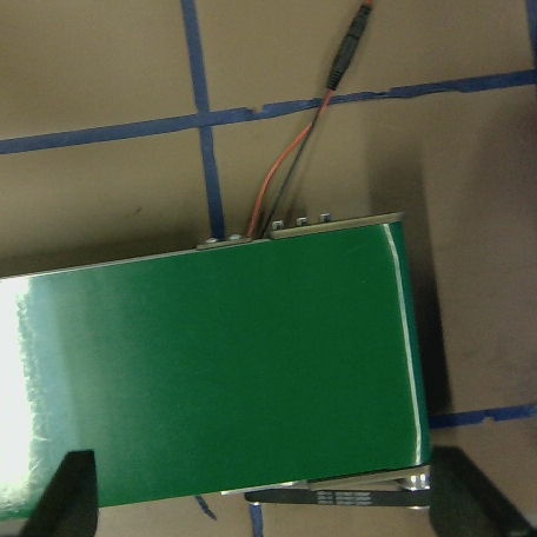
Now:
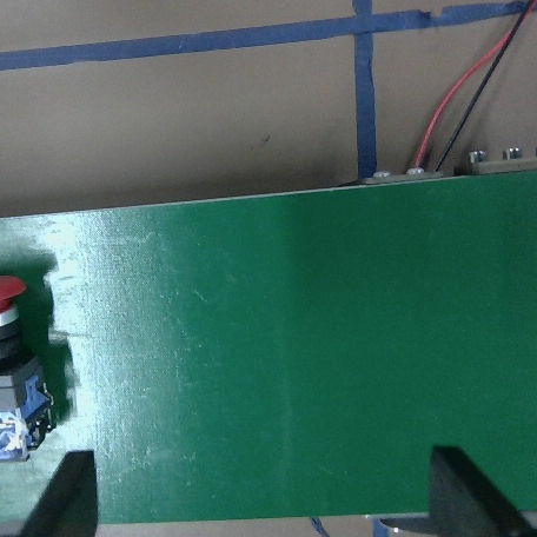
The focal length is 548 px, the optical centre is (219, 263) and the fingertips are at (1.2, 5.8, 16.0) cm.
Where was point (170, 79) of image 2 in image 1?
[58, 166]
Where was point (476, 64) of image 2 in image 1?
[290, 146]
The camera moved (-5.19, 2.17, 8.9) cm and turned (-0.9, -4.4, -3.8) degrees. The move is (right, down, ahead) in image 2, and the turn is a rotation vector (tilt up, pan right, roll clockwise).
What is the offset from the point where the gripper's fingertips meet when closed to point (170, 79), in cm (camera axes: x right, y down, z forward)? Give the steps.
Match in image 1: (58, 166)
Lens distortion: small
Corrected for the turn = (58, 166) rotated by (0.9, 4.4, 3.8) degrees = (109, 150)
Parallax in y = 150 - 79 = 71 px
Pixels from centre = 150 - 263 = -113 px
Depth = (focal length * move down - pixels from centre * move ahead) / parallax = (548 * 2.17 - (-113) * 8.9) / 71 = (1189.16 - (-1005.7)) / 71 = 2194.86 / 71 = 30.9 cm
Right of the camera = (x - centre x) * depth / focal length = (170 - 219) * 30.9 / 548 = -2.8 cm
Down from the camera = (y - centre y) * depth / focal length = (79 - 263) * 30.9 / 548 = -10.4 cm
From the fingertips = (right, down, depth) - fingertips = (-2.8, -10.4, 30.9) - (1.2, 5.8, 16.0) = (-4.0, -16.2, 14.9) cm
Would closing now pinch that exact spot? no
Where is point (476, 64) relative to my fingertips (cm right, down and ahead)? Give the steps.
Match in image 1: (290, 146)
Lens distortion: small
Corrected for the turn = (290, 146) rotated by (0.9, 4.4, 3.8) degrees = (342, 142)
Parallax in x = 342 - 476 = -134 px
Pixels from centre = 342 - 219 = 123 px
Depth = (focal length * move right - pixels from centre * move ahead) / parallax = (548 * (-5.19) - 123 * 8.9) / (-134) = (-2844.12 - 1094.7) / (-134) = -3938.82 / (-134) = 29.4 cm
Right of the camera = (x - centre x) * depth / focal length = (476 - 219) * 29.4 / 548 = 13.8 cm
Down from the camera = (y - centre y) * depth / focal length = (64 - 263) * 29.4 / 548 = -10.7 cm
From the fingertips = (right, down, depth) - fingertips = (13.8, -10.7, 29.4) - (1.2, 5.8, 16.0) = (12.6, -16.5, 13.4) cm
Would closing now pinch that exact spot? no
